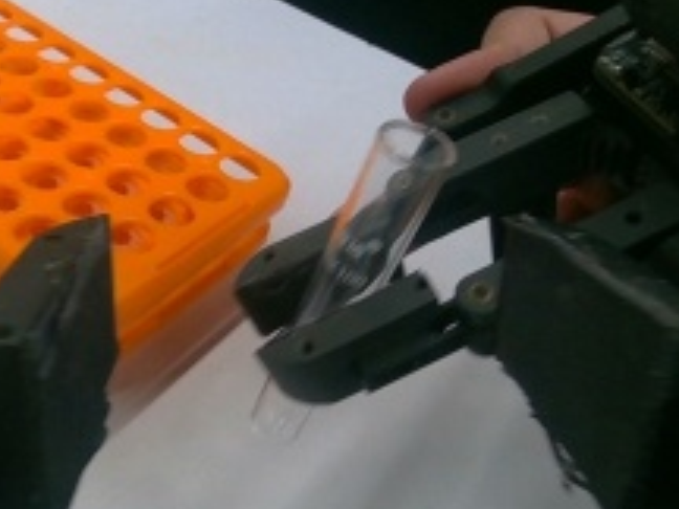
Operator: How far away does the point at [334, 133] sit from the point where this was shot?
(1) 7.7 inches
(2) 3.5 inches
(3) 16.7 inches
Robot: 3
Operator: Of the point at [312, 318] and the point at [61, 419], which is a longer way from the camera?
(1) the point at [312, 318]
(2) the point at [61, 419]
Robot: 1
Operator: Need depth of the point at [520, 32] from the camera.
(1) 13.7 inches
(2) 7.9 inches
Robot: 2
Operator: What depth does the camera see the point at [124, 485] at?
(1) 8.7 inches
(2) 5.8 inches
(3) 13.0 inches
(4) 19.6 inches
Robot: 1
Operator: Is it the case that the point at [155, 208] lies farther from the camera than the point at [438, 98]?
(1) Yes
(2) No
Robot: 1
